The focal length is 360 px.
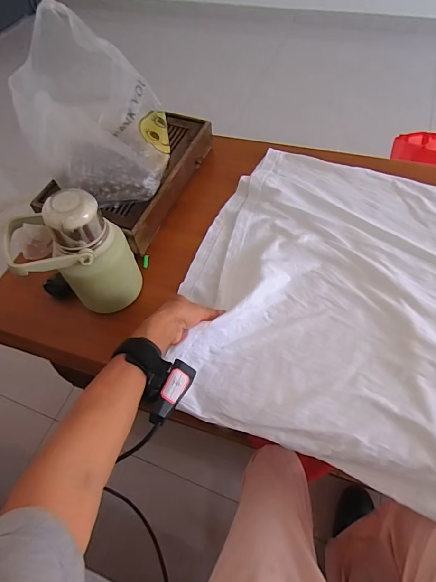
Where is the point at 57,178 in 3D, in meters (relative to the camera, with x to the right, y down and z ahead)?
(-0.270, -0.189, 0.598)

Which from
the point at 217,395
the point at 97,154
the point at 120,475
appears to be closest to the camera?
the point at 217,395

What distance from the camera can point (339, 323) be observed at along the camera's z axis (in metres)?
0.528

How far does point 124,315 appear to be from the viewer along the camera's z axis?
0.604 m

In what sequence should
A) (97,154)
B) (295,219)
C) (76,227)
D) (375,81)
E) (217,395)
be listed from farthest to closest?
(375,81), (295,219), (97,154), (217,395), (76,227)

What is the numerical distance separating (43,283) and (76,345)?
0.113 metres

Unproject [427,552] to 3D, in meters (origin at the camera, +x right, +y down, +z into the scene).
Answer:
(0.244, 0.303, 0.419)

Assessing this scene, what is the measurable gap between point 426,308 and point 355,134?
3.507 feet

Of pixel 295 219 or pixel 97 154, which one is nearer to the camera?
pixel 97 154

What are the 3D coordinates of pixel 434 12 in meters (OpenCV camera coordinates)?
(1.176, -1.513, 1.889)

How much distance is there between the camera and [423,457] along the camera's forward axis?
42.9 cm

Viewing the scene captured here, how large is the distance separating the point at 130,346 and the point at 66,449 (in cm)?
12.1

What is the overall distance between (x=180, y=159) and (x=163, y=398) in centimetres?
45.2

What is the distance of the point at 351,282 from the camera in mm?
559

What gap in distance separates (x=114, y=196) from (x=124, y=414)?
0.378 metres

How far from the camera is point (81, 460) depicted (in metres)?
0.287

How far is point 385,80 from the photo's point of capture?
5.404 feet

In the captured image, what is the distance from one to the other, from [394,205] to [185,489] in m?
0.870

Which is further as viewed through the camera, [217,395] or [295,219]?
[295,219]

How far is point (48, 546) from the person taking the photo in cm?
22.1

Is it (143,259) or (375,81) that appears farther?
(375,81)

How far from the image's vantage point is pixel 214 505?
979mm

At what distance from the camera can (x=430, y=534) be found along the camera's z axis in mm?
426
